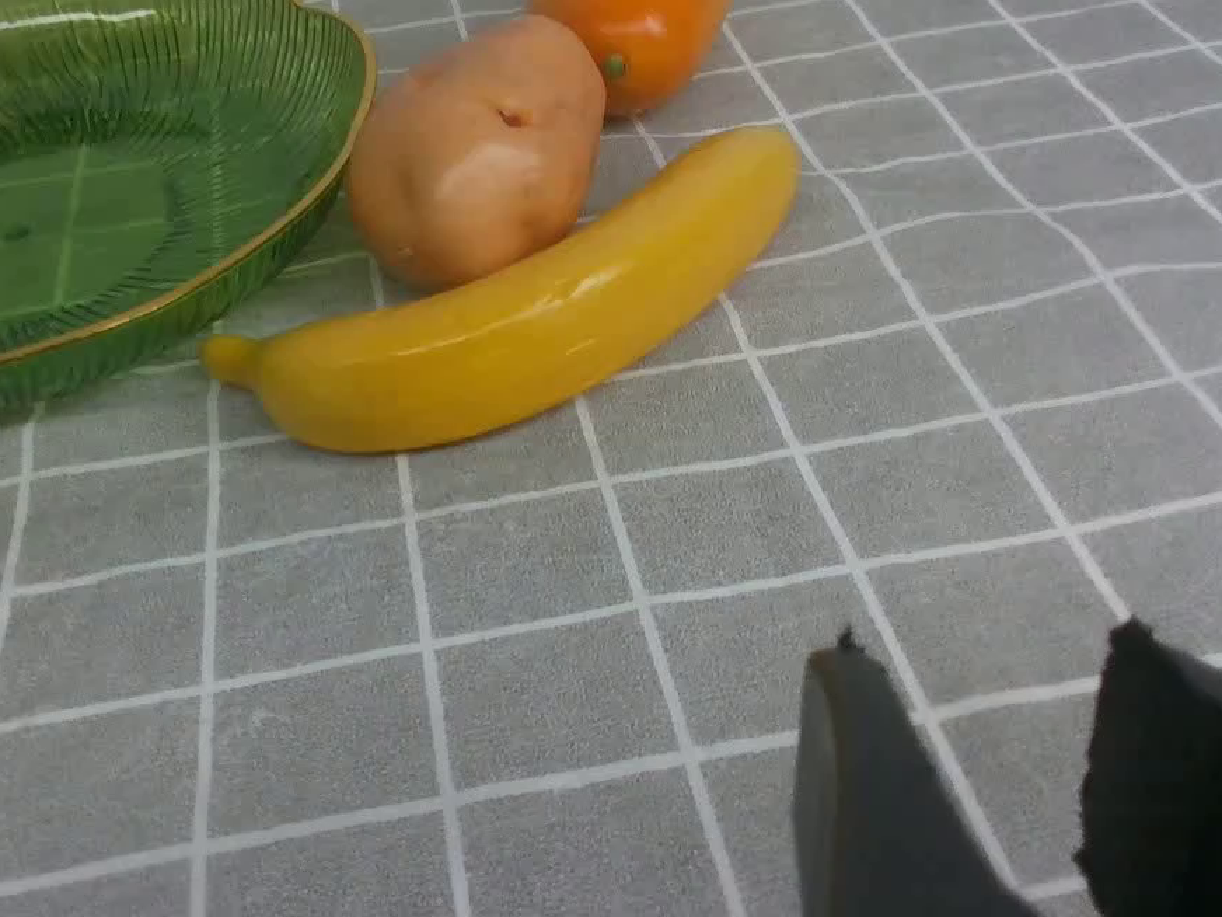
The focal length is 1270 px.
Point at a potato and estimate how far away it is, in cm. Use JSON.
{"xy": [474, 150], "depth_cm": 33.4}
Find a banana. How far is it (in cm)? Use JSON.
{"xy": [418, 375], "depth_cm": 30.4}
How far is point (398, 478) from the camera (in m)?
0.313
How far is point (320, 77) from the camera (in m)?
0.433
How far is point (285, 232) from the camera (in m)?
0.338
